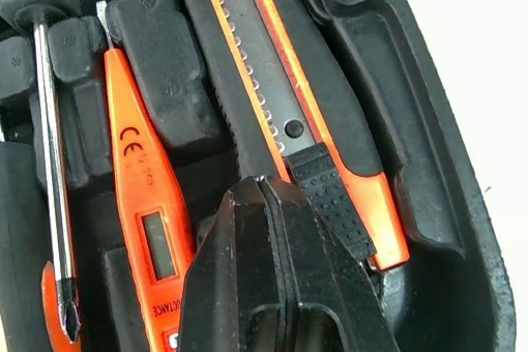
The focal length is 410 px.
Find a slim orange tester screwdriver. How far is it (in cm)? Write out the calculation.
Location: (150, 199)
Opposite edges: (117, 205), (181, 191)
Size in the image = √((181 - 117)² + (205 - 191)²) = 66 px
True size ≈ 1.7 cm
Distance = focal length × true size / size in the image = 410 × 1.7 / 66 = 10.6 cm
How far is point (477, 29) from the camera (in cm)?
12.7
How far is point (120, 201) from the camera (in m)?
0.108
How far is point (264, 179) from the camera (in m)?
0.099
